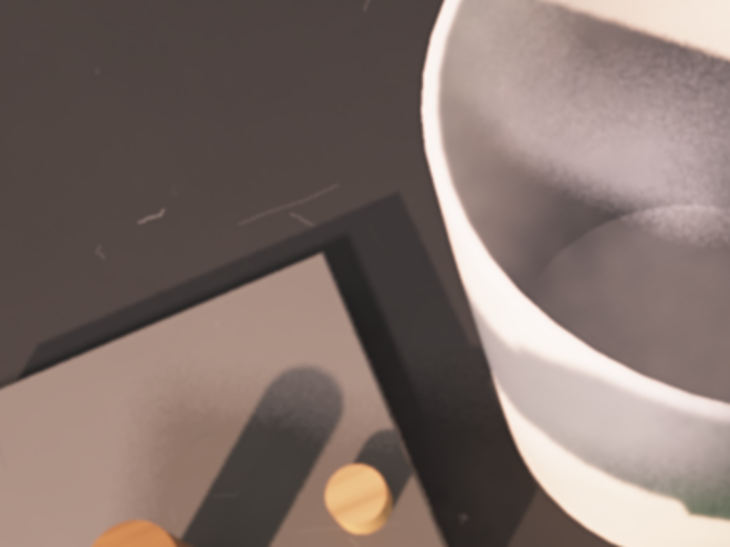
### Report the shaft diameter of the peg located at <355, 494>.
0.4 in

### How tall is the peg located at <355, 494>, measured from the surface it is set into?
0.3 in

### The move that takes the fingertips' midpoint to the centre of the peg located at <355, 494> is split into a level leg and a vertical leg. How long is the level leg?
1.1 in

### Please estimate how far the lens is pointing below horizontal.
63°

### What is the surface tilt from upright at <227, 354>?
90°

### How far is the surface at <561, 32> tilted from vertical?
3°

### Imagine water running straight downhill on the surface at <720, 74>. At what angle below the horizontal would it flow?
87°

